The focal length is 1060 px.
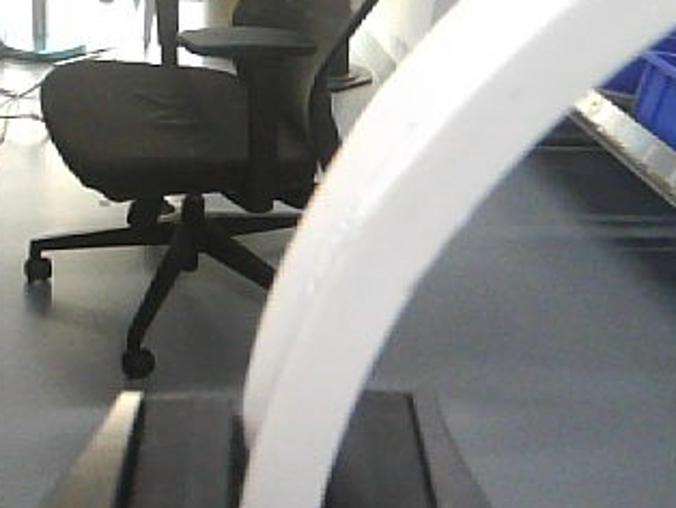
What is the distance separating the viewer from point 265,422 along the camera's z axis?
8.8cm

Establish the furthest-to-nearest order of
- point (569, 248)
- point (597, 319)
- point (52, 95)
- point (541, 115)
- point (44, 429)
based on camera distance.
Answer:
point (569, 248) > point (597, 319) > point (52, 95) > point (44, 429) > point (541, 115)

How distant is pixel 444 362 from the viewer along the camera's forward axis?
2199 millimetres

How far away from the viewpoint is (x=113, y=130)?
6.377 ft

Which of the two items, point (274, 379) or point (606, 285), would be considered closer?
point (274, 379)

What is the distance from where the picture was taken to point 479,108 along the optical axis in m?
0.08

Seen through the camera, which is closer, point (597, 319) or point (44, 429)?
point (44, 429)

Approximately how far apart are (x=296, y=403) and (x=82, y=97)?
2.05 meters

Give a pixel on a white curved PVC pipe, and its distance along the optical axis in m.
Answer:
[517,39], 0.077 m

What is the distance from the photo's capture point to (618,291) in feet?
8.31

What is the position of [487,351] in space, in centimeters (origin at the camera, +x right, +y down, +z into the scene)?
(30.4, 19.7, 224.9)

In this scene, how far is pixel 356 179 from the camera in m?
0.09

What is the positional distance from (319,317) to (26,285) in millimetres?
2157

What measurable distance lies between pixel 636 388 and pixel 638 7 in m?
2.23

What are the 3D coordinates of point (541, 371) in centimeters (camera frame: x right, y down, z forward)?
(40.5, 23.1, 222.1)

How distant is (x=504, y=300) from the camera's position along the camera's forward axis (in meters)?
2.44

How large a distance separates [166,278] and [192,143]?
0.880 ft

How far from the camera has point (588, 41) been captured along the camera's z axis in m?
0.08
